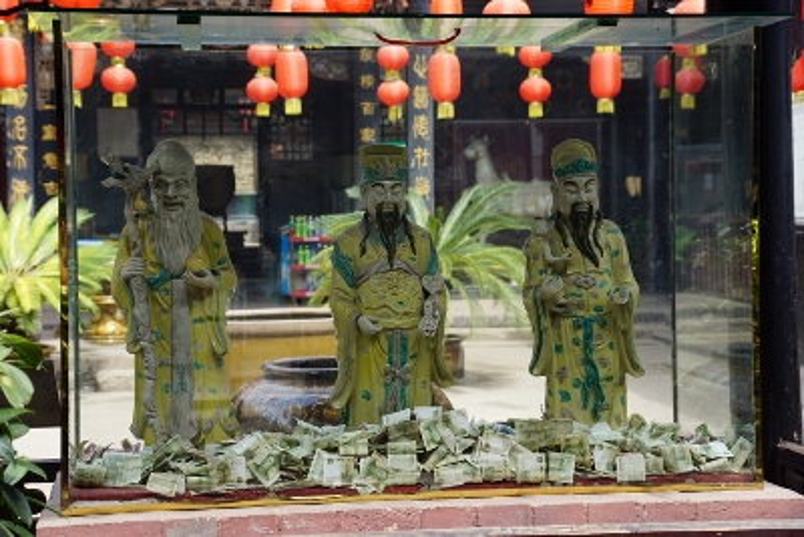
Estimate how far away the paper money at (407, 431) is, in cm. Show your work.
Edges: (387, 434), (420, 434)
True size ≈ 7.9 cm
Size in the image = 420 - 387 = 33 px
Focal length ≈ 1670 px
Distance from the camera = focal length · true size / size in the image = 1670 · 7.9 / 33 = 399.8 cm
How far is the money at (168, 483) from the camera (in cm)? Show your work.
Edges: (145, 485), (185, 485)
True size ≈ 8.8 cm
Size in the image = 185 - 145 = 40 px
Distance from the camera = focal length · true size / size in the image = 1670 · 8.8 / 40 = 367.4 cm
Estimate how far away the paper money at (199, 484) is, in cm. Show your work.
Edges: (185, 484), (217, 484)
True size ≈ 7.1 cm
Size in the image = 217 - 185 = 32 px
Distance from the camera = focal length · true size / size in the image = 1670 · 7.1 / 32 = 370.5 cm
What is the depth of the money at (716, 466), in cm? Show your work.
Edges: (698, 466), (731, 464)
True size ≈ 7.7 cm
Size in the image = √((731 - 698)² + (466 - 464)²) = 33 px
Distance from the camera = focal length · true size / size in the image = 1670 · 7.7 / 33 = 389.7 cm
